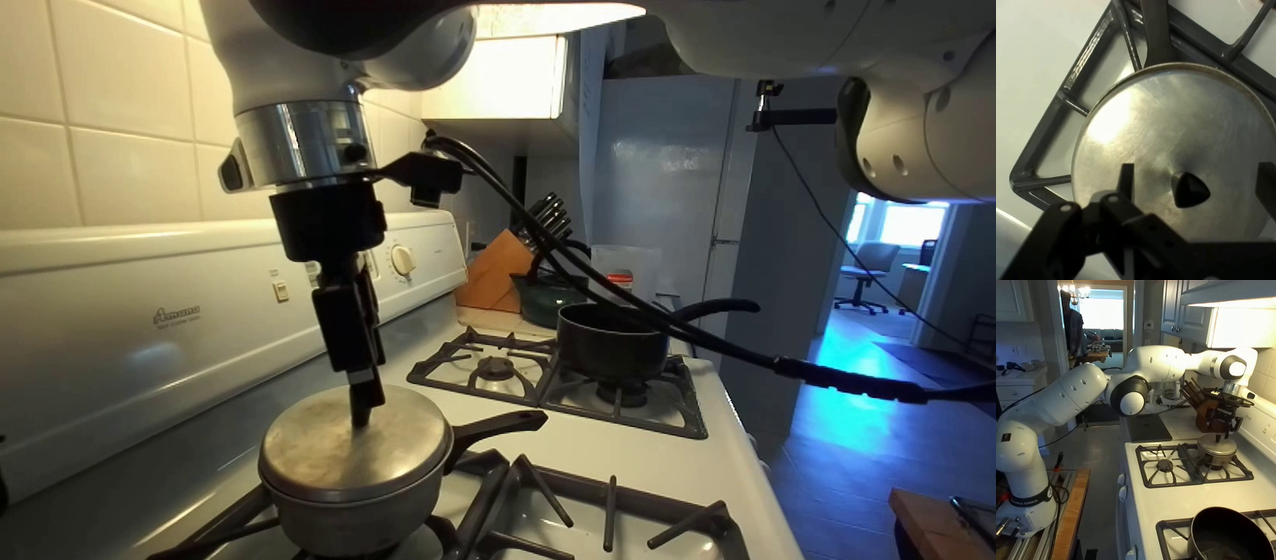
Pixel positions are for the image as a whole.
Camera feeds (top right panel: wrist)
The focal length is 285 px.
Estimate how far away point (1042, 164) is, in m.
0.313
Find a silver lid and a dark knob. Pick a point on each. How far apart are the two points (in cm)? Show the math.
Silver lid: pixel (1190, 116), depth ~ 19.9 cm
Dark knob: pixel (1192, 190), depth ~ 17.3 cm
Offset in the image plane ~ 4.7 cm
Depth offset = 19.9 - 17.3 = 2.6 cm
Straight-line distance = sqrt(offset in the image plane**2 + depth offset**2) = sqrt(4.7**2 + 2.6**2) = 5.4 cm
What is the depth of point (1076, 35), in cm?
28.9
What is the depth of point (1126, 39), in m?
0.270
